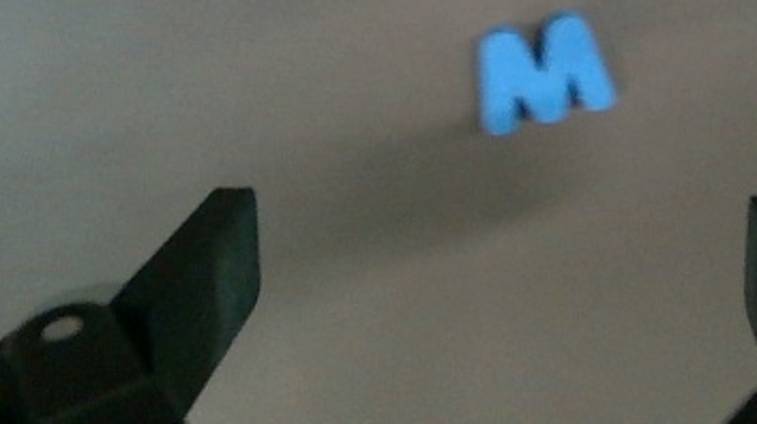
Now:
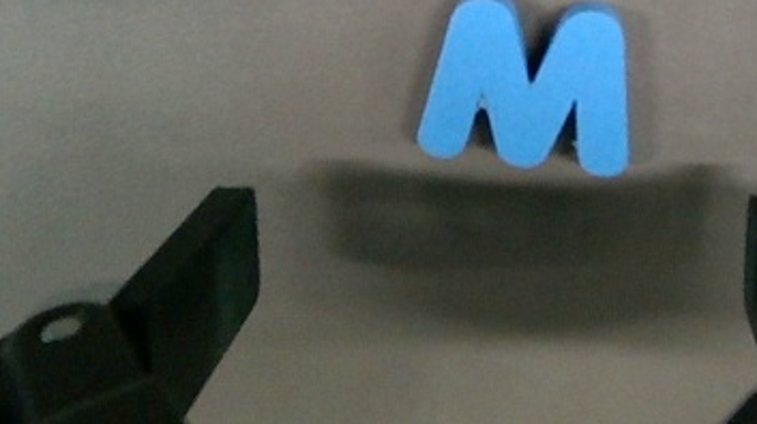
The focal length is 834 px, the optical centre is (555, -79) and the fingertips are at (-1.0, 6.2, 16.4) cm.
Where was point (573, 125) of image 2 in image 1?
[576, 87]
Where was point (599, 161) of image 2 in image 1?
[597, 103]
